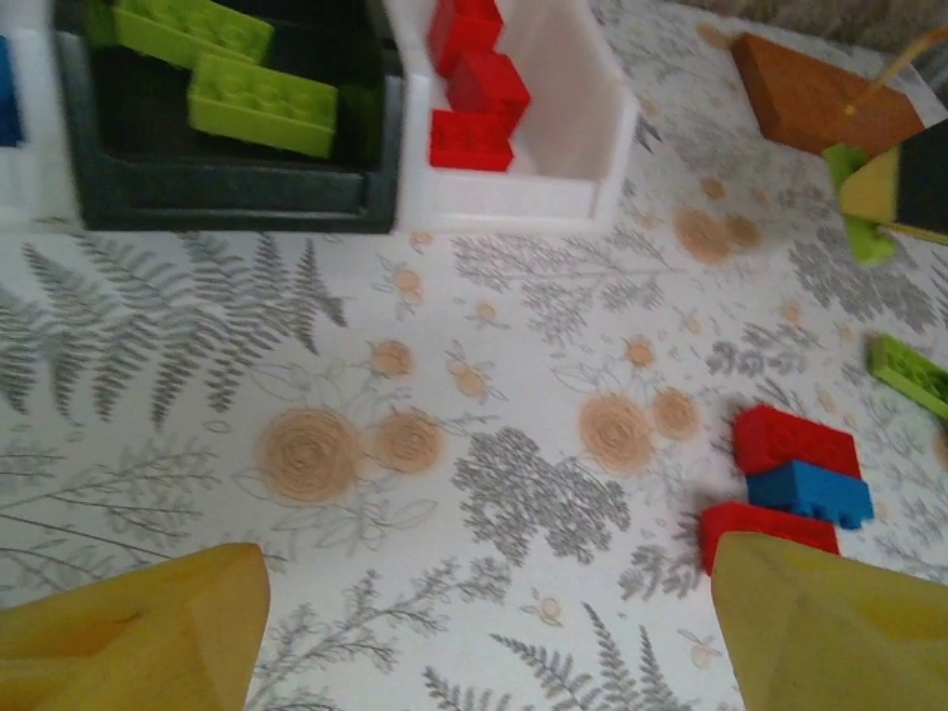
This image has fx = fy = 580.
In the wrist camera's frame, what's the left/right, up/down and forward/back translation from the blue brick @ (797, 488) to the lime green brick @ (245, 102)? Use millimetres. Left by 262 mm, up by 182 mm and back by 1 mm.
Where is the blue brick @ (797, 488) relative to the white bin @ (560, 185) in the image, left or right? Right.
To bring the blue brick @ (797, 488) over to the white bin @ (560, 185), does the robot need to move it down or up in the image? Up.
Is the width of the lime green brick @ (245, 102) larger than 58 mm? Nope.
Is the blue brick @ (797, 488) too wide to be grasped by fingers that can open only to 50 mm? Nope.
